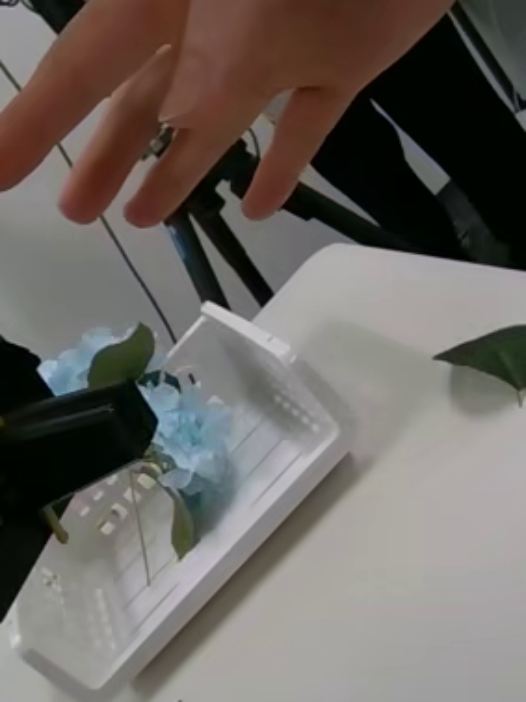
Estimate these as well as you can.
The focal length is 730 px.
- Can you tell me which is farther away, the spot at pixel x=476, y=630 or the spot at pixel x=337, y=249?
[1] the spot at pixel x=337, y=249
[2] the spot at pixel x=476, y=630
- 1
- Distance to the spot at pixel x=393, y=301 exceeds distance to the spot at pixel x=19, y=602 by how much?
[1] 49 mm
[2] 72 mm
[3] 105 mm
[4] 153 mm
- 4
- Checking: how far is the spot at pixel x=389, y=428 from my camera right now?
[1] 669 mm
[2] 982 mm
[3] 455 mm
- 1
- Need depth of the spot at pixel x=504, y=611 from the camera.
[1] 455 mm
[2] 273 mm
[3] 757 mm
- 1
